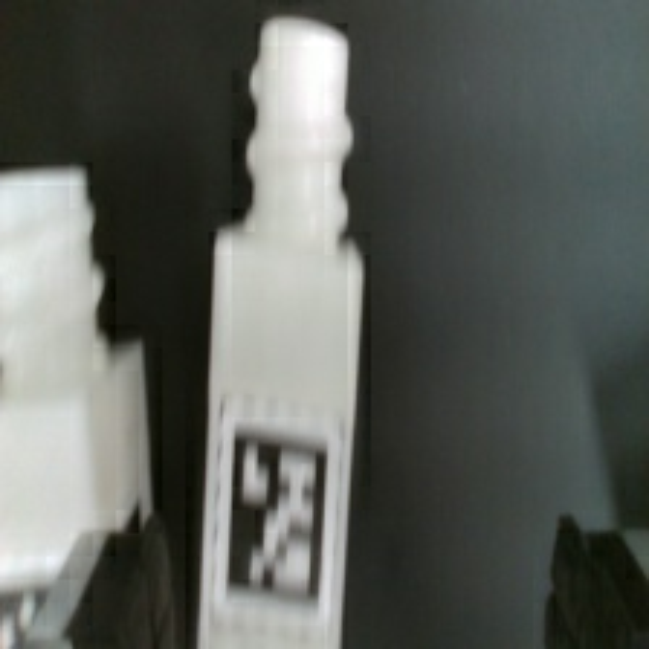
### please estimate depth for point (601,296)
Approximately 12.6 cm.

### Which of point (566,488) and point (230,285) is the camera farther from?
Point (566,488).

### Tell me if point (372,401) is beyond 6 cm from the camera.
Yes.

### Of point (256,482) and point (131,97), which is a longer way from the camera?
Point (131,97).

### What depth would a depth sensor at the camera report for point (91,70)?
Approximately 11.9 cm.

### Give me the direct distance from point (230,285) to point (256,482).
Approximately 2.4 cm.

